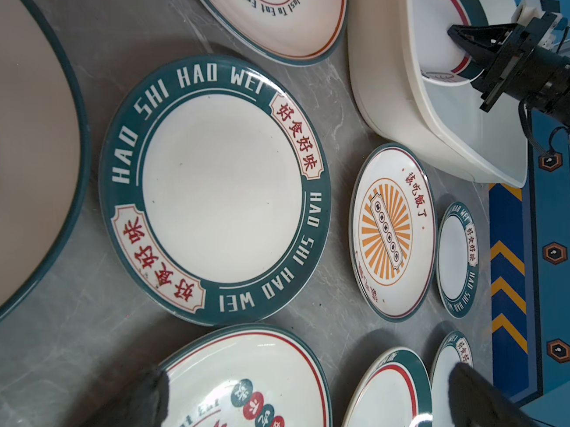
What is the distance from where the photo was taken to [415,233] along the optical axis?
0.41 m

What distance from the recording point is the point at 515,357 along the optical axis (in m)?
0.65

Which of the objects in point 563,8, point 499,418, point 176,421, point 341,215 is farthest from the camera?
point 563,8

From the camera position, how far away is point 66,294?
16.9 centimetres

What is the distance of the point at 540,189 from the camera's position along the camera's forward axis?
638 mm

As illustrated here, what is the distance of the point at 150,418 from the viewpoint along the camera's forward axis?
0.279 ft

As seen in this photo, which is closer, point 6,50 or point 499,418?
point 499,418

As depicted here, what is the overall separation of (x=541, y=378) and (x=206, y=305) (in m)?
0.80

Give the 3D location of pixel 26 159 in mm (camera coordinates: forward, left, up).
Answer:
(161, 130, 26)

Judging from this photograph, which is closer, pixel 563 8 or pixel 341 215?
pixel 341 215

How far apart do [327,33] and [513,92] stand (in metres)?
0.25

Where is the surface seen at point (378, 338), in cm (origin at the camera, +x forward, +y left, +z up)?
(35.1, -11.5, -14.3)

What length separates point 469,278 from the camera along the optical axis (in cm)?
51.7

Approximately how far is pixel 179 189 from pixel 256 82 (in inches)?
3.91

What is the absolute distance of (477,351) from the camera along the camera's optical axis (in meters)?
0.56

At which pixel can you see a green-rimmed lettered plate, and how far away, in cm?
[221, 188], 22.8 cm

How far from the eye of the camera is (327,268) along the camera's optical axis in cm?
29.9

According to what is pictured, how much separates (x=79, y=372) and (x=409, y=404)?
374 millimetres
